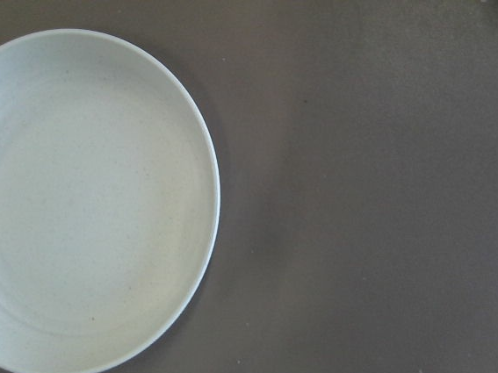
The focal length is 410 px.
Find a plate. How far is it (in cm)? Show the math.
Location: (95, 175)
Edge pixels: (94, 32), (94, 372)
Size in pixels = 372 − 32 = 340 px
Actual size ≈ 19.7 cm
Distance from the camera = focal length × actual size / size in pixels = 410 × 19.7 / 340 = 23.8 cm
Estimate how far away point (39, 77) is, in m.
0.26
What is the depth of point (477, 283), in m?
0.22
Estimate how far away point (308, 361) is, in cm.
22.9
